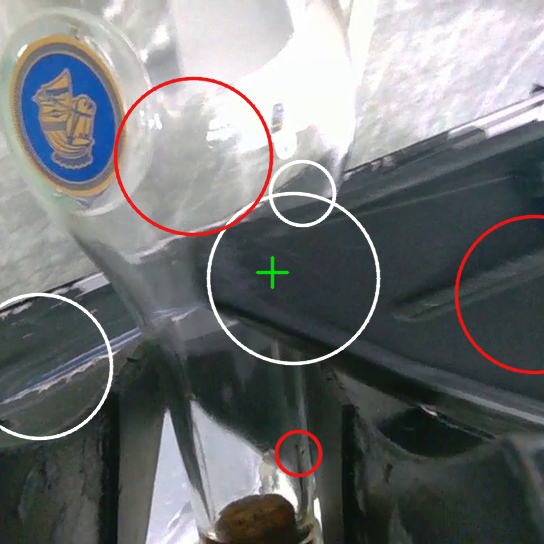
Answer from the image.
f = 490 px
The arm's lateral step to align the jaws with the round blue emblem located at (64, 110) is 3.1 centimeters left.
